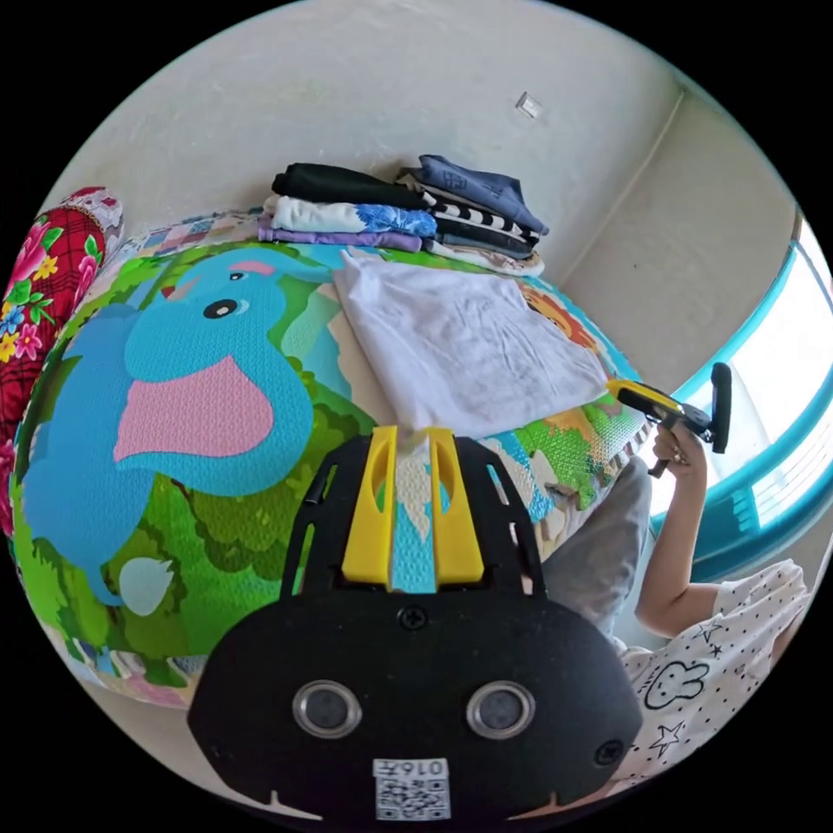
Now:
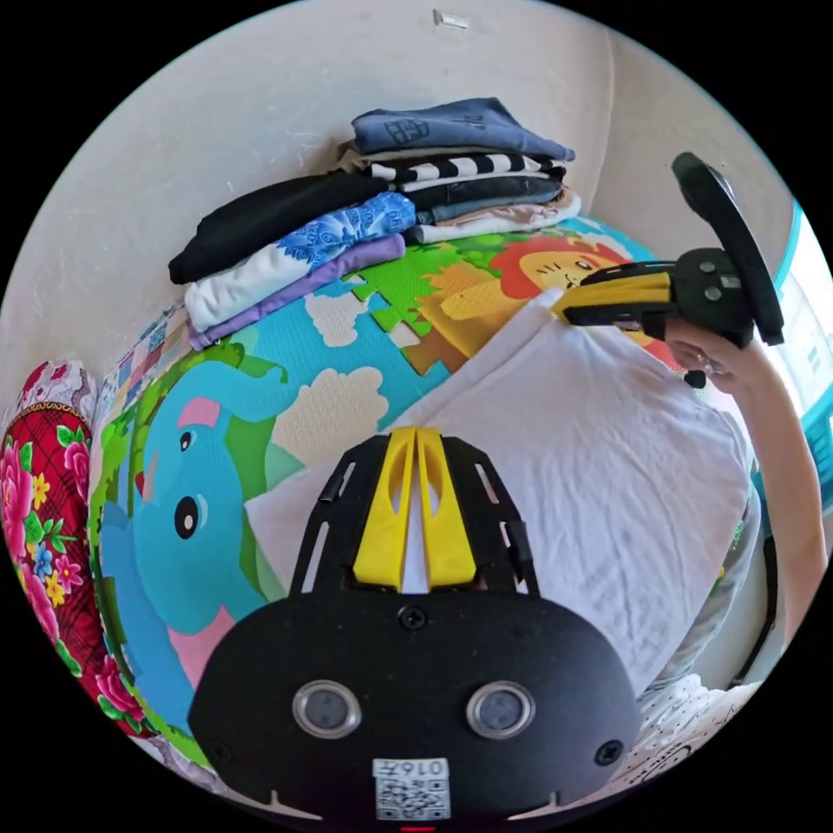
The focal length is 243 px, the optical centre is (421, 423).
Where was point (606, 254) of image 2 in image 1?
[547, 303]
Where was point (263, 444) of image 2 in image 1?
[309, 291]
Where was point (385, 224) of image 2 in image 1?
[417, 227]
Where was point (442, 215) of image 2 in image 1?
[448, 240]
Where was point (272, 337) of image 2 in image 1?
[320, 255]
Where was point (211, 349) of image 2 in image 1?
[269, 243]
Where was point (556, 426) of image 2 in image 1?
[484, 330]
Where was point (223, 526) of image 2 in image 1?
[259, 315]
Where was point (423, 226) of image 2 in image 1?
[435, 242]
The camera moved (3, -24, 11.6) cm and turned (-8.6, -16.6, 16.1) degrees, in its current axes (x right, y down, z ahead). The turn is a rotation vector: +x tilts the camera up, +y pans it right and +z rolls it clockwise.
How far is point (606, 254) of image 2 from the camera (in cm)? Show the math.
Match in image 1: (547, 303)
Lens distortion: too large to triangulate
Depth by eye ≈ 36.8 cm
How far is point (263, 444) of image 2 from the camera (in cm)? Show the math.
Match in image 1: (309, 291)
Lens distortion: too large to triangulate
Depth by eye ≈ 23.0 cm
